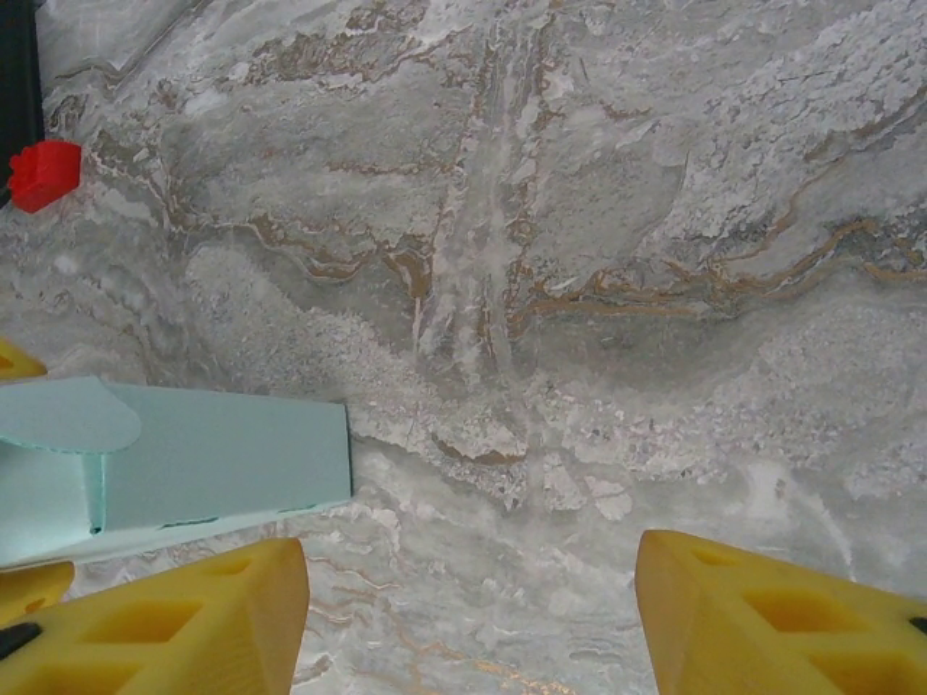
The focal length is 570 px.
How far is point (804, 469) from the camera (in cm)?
16.1
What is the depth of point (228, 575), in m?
0.078
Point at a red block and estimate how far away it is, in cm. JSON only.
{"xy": [47, 167], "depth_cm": 38.7}
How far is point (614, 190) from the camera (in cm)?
20.1
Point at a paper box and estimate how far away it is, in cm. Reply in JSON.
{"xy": [118, 469], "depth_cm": 15.7}
